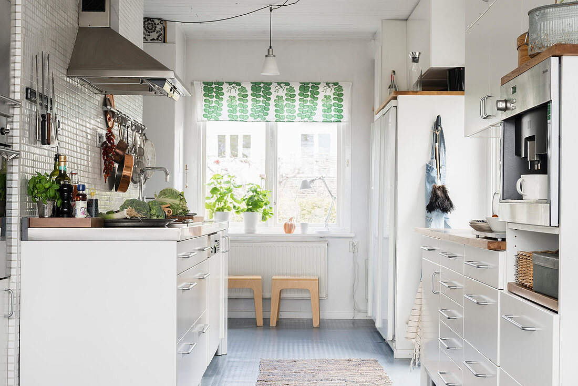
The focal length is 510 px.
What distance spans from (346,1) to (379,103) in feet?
2.81

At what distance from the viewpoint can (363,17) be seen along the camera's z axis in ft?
13.9

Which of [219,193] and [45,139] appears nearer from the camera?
[45,139]

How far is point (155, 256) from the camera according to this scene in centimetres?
198

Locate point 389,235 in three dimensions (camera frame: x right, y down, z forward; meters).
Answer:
(0.71, 0.30, 3.56)

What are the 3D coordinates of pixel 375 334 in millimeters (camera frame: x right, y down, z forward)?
(717, 1162, 4180)

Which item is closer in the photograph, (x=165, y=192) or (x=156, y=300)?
(x=156, y=300)

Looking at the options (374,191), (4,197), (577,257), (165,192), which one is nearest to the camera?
(577,257)

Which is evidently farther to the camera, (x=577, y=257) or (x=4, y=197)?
(x=4, y=197)

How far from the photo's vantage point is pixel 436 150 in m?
3.42

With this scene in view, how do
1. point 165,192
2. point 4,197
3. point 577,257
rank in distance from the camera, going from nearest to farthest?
point 577,257 < point 4,197 < point 165,192

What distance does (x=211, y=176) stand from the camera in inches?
191

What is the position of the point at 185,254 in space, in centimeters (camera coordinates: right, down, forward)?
(-44, 26, 214)

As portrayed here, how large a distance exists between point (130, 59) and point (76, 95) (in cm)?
34

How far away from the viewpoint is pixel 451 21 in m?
3.41

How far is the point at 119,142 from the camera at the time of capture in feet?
9.48

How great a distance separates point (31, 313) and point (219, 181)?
2.89 metres

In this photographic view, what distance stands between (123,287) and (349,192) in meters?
3.04

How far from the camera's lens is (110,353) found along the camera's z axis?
1979 millimetres

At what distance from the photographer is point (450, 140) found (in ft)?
11.3

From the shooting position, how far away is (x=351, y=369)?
3.22m

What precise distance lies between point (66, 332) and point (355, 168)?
324cm

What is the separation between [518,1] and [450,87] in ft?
4.85
